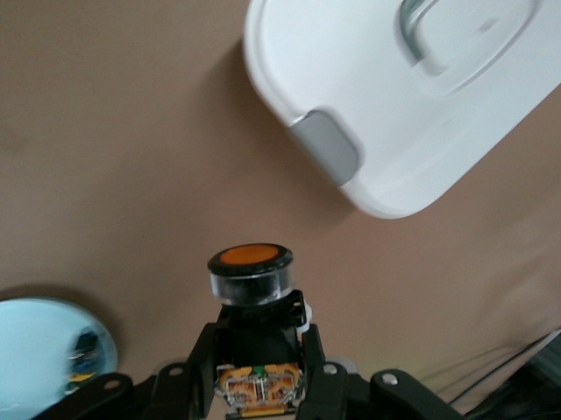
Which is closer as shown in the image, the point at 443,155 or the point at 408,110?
the point at 408,110

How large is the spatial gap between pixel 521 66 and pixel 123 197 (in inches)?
16.35

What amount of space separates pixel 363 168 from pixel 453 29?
0.129 meters

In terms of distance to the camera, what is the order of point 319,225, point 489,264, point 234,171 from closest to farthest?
point 234,171 → point 319,225 → point 489,264

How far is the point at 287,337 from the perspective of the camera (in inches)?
5.44

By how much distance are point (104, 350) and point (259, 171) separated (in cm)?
29.4

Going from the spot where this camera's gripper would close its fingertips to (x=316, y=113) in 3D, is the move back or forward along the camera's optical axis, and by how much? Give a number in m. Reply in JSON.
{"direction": "forward", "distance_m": 0.094}

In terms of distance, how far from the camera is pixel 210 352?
5.35 inches

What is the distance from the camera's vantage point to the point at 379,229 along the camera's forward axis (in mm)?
492

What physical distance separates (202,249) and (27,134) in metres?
0.221

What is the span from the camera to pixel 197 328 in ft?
1.535

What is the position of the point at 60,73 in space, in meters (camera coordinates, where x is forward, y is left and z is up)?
(0.334, 0.221, 0.139)

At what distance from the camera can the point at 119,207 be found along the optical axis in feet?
1.279

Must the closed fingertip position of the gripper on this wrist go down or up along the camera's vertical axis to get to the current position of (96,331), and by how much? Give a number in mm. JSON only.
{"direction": "down", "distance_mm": 85}

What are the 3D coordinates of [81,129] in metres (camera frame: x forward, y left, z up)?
(0.354, 0.212, 0.088)

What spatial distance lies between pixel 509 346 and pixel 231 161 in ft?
2.150

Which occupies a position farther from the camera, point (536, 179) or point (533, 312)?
point (533, 312)

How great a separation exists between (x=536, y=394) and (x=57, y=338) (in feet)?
3.041

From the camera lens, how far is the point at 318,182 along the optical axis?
44.4 cm

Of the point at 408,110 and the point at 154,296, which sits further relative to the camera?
the point at 154,296

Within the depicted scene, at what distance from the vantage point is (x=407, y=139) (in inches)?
11.19

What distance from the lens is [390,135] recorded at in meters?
0.279

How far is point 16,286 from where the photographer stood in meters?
0.389

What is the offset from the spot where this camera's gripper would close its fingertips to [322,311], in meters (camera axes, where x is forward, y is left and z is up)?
(0.349, -0.069, -0.087)

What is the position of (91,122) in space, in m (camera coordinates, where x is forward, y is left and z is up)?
(0.354, 0.201, 0.096)

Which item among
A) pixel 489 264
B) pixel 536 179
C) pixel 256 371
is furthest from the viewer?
pixel 489 264

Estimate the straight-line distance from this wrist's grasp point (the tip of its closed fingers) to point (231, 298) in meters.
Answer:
0.039
